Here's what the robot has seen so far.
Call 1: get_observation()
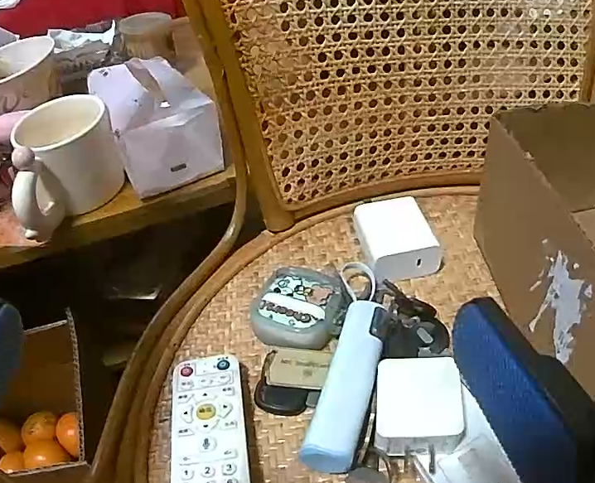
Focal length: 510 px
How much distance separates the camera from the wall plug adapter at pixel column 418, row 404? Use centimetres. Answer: Around 26.3 centimetres
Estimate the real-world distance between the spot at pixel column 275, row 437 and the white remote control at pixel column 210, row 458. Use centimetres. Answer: Around 4.7 centimetres
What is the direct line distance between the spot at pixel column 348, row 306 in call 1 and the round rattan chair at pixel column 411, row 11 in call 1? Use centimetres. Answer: Around 23.5 centimetres
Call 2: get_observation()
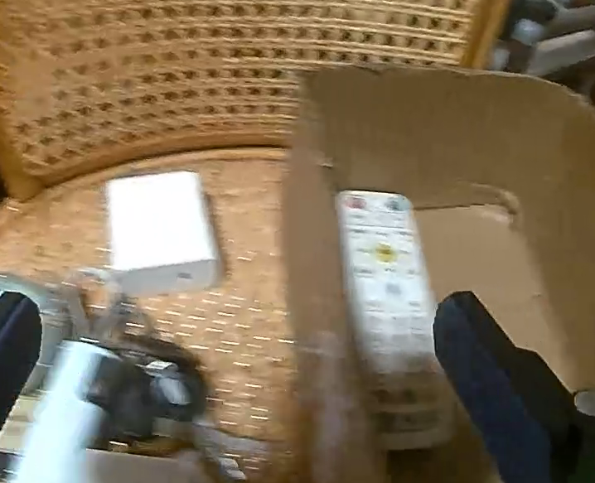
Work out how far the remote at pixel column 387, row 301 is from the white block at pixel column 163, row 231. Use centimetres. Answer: Around 12.4 centimetres
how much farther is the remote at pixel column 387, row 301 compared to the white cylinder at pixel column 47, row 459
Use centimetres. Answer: Around 7.5 centimetres
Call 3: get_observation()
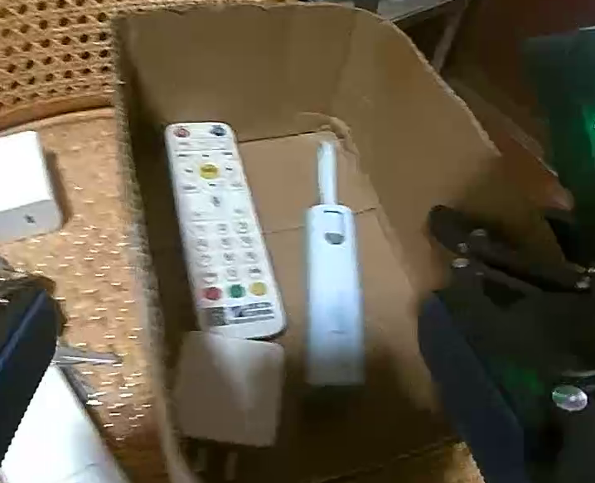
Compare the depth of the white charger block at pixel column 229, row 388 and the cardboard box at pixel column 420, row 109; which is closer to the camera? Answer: The white charger block
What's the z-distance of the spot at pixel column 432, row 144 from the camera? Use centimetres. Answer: Around 26.8 centimetres
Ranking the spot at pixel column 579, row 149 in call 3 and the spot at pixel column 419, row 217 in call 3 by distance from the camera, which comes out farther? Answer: The spot at pixel column 419, row 217 in call 3
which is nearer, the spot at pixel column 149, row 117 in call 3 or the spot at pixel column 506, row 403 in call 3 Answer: The spot at pixel column 506, row 403 in call 3
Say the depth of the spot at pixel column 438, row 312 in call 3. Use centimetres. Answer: Around 10.6 centimetres
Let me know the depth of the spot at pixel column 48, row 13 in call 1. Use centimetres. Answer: Around 119.7 centimetres
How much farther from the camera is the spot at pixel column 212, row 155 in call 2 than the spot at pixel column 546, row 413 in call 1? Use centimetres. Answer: 27.1 centimetres
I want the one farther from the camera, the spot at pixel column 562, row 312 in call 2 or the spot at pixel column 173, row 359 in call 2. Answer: The spot at pixel column 562, row 312 in call 2
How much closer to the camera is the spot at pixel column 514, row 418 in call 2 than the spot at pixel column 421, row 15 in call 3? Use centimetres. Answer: 64.2 centimetres
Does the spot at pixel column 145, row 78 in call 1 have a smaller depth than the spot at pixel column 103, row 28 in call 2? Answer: No
